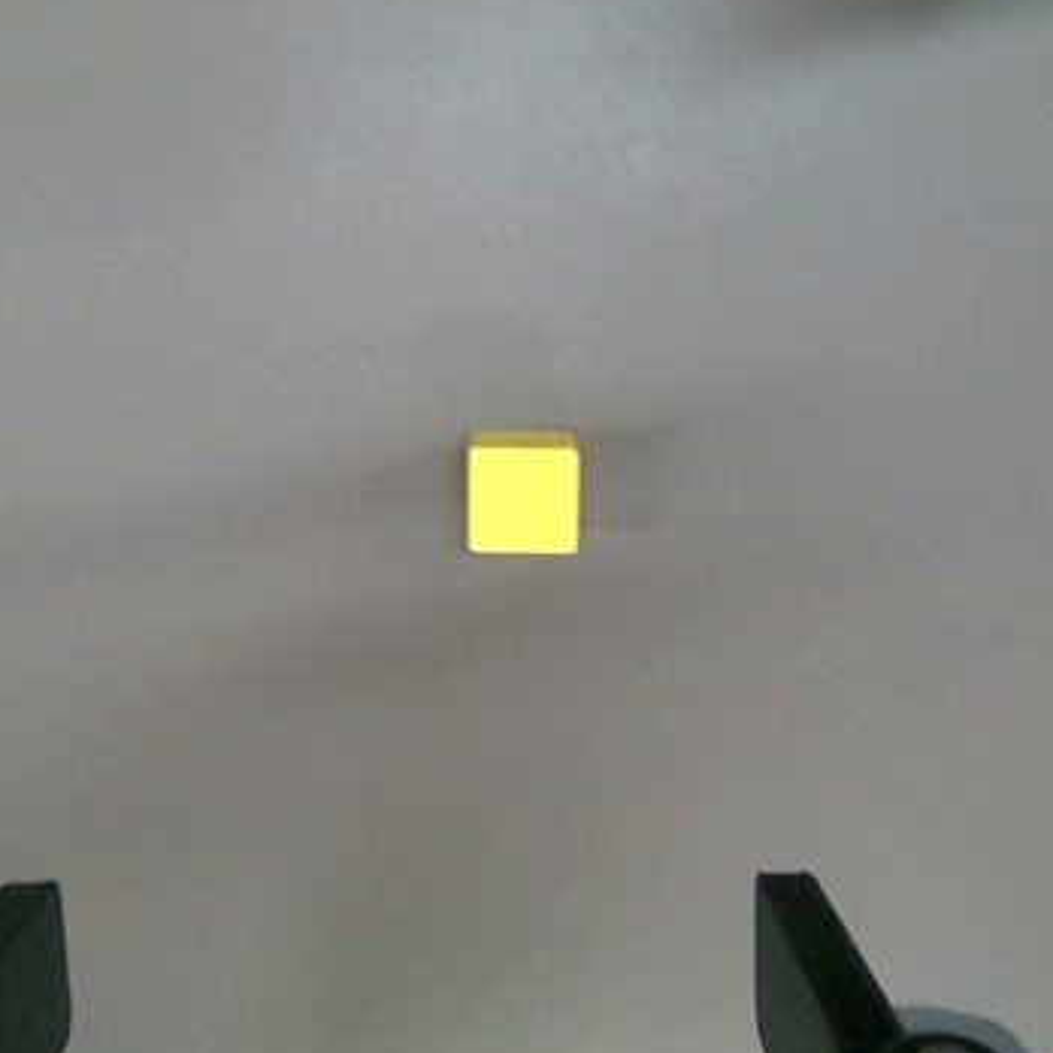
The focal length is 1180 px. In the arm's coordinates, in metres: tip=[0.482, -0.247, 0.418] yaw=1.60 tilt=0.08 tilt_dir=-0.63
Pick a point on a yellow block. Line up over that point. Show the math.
Yellow block: pixel (524, 473)
Spot straight below the gripper: (495, 457)
Offset right in the picture ~ 0.013 m
Offset up in the picture ~ -0.007 m
Picture right, in the arm's axes = (cos(yaw), sin(yaw)) = (cos(1.60), sin(1.60)) = (-0.029, 1.000)
Picture up, in the arm's axes = (-sin(yaw), cos(yaw)) = (-1.000, -0.029)
Move = offset right * picture right + offset up * picture up = 0.013 * (-0.029, 1.000) + (-0.007) * (-1.000, -0.029) = (0.007, 0.013) m
Target = tip + move = (0.482, -0.247) + (0.007, 0.013) = (0.489, -0.234) m
Distance to move = sqrt(0.007**2 + 0.013**2) = 0.015 m
Lined up before moving (within 0.02 m)? 0.015 < 0.02, so yes
